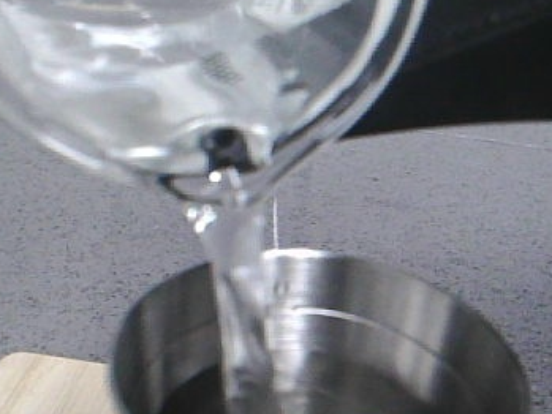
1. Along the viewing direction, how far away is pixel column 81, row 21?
7.6 cm
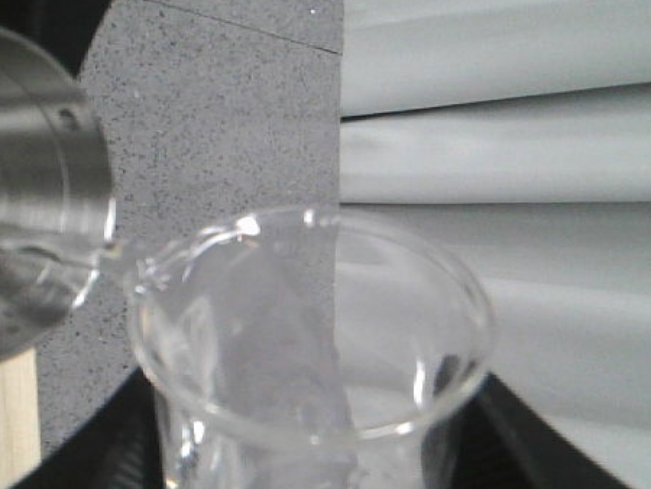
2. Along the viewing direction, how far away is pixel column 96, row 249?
10.9 cm
